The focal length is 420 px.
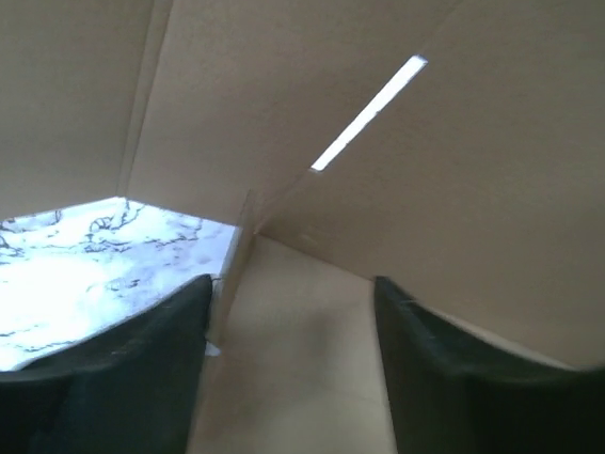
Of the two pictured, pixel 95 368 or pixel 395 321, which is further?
pixel 395 321

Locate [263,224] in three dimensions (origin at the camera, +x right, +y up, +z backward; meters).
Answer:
(-0.019, 0.001, -0.198)

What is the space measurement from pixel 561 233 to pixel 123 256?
0.177m

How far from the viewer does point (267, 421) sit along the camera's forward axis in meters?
0.187

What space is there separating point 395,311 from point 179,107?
0.092m

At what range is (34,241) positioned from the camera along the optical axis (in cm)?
16.9

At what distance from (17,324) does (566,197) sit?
0.672 feet

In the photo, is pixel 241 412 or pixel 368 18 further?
pixel 241 412

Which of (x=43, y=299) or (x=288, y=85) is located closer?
(x=288, y=85)

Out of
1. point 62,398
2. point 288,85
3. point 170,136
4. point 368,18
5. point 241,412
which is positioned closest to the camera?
point 62,398

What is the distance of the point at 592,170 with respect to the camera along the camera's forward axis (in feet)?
0.411

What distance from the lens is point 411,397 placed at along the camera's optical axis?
0.097m

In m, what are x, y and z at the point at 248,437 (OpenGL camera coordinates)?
(-0.024, -0.093, -0.182)

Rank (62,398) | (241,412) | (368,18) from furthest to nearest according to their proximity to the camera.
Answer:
(241,412) > (368,18) > (62,398)

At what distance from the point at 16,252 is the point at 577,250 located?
0.221 meters

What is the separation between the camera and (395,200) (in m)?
0.160

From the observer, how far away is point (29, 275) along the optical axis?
0.166 m

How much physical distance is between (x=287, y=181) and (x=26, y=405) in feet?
0.399

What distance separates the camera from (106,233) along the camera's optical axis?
18.1 centimetres

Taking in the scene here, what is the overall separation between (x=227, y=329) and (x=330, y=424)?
6.8 cm

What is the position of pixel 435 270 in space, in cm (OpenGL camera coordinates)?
(6.4, -2.1, -19.8)

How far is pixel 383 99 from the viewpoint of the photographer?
0.397 ft

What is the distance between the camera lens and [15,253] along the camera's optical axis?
16.6cm
